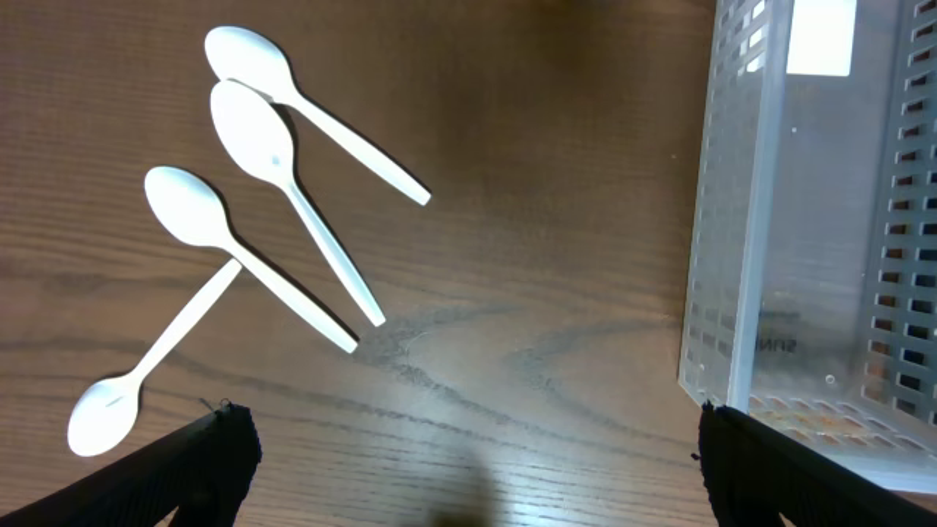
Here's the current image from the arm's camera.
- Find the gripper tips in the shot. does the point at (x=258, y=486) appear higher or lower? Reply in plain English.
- In the shot, the point at (x=258, y=486) appears lower than the gripper tips.
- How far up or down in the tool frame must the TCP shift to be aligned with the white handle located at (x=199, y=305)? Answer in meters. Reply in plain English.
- For the arm to point straight at the white handle located at (x=199, y=305), its up/down shift in the gripper's frame is 0.08 meters down.
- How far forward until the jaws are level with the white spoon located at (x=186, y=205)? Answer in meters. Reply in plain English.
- Ignoring sideways offset, the white spoon located at (x=186, y=205) is ahead of the fingertips along the gripper's pointing direction by 0.20 meters.
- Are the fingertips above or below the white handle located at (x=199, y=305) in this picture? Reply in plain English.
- In the picture, the fingertips are below the white handle located at (x=199, y=305).
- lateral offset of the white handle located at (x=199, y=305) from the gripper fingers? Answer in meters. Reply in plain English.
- The horizontal offset in the image from the tool tip to the white handle located at (x=199, y=305) is 0.17 meters to the left.
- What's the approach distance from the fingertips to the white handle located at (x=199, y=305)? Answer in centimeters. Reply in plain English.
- Measured along the approach axis, the fingertips are short of the white handle located at (x=199, y=305) by 18 centimeters.
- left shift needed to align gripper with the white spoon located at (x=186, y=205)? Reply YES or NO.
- YES
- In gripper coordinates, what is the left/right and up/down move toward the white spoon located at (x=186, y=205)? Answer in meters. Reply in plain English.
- The alignment correction needed for the white spoon located at (x=186, y=205) in the gripper's own frame is 0.17 meters to the left and 0.02 meters down.
